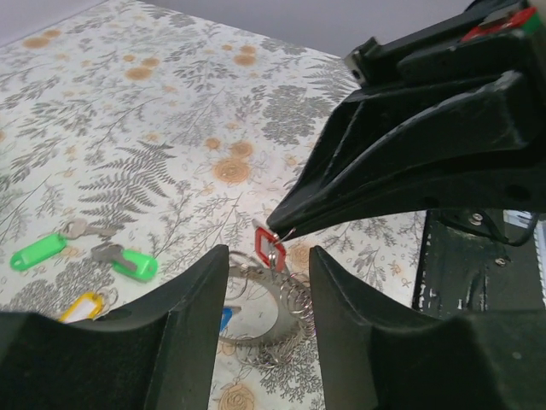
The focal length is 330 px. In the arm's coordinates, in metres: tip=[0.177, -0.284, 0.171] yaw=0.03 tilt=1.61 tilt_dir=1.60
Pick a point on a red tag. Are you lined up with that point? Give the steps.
Red tag: pixel (266, 239)
Where the gripper would land, going straight down: (250, 363)
Gap right in the image ≈ 0.001 m
Gap up in the image ≈ 0.021 m
Image right, in the arm's axes = (cos(yaw), sin(yaw)) = (cos(0.03), sin(0.03)) = (1.000, 0.030)
Image up, in the arm's axes = (-sin(yaw), cos(yaw)) = (-0.030, 1.000)
Move = gap right × image right + gap up × image up = 0.001 × (1.000, 0.030) + 0.021 × (-0.030, 1.000) = (0.000, 0.021) m
Goal = tip + move = (0.177, -0.284) + (0.000, 0.021) = (0.177, -0.263) m
Length of the move = √(0.000² + 0.021²) = 0.021 m
Lined up (within 0.02 m)? 0.021 ≥ 0.02, so no
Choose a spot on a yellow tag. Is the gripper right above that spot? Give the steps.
Yellow tag: pixel (88, 307)
Where the gripper would land, going straight down: (250, 363)
Gap right in the image ≈ -0.140 m
Gap up in the image ≈ 0.038 m
Image right, in the arm's axes = (cos(yaw), sin(yaw)) = (cos(0.03), sin(0.03)) = (1.000, 0.030)
Image up, in the arm's axes = (-sin(yaw), cos(yaw)) = (-0.030, 1.000)
Move = gap right × image right + gap up × image up = -0.140 × (1.000, 0.030) + 0.038 × (-0.030, 1.000) = (-0.141, 0.034) m
Goal = tip + move = (0.177, -0.284) + (-0.141, 0.034) = (0.036, -0.250) m
Length of the move = √((-0.141)² + 0.034²) = 0.145 m
Lined up (within 0.02 m)? 0.145 ≥ 0.02, so no
